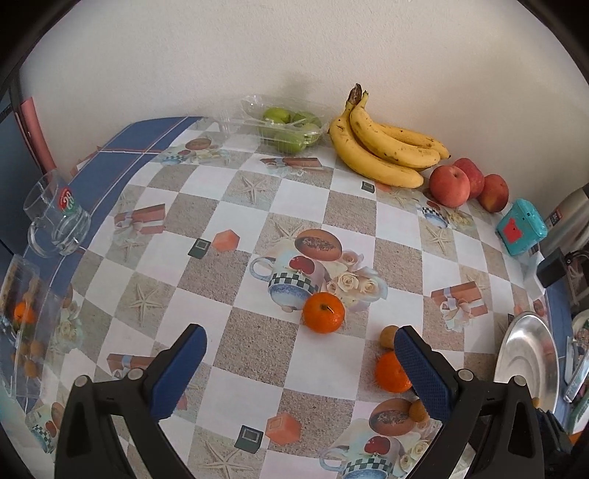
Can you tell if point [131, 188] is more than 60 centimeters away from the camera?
Nope
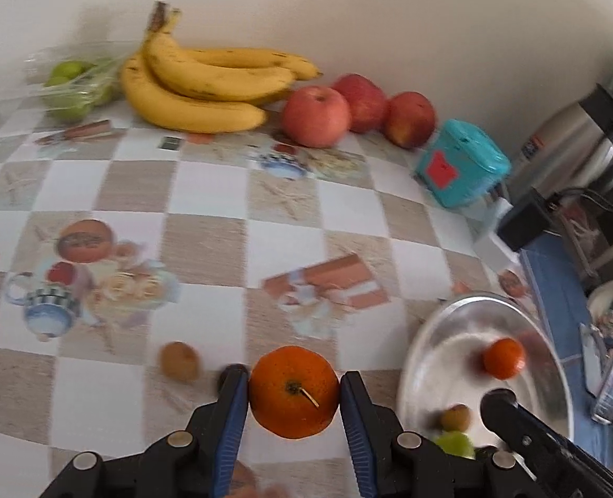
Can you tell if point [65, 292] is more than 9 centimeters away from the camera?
Yep
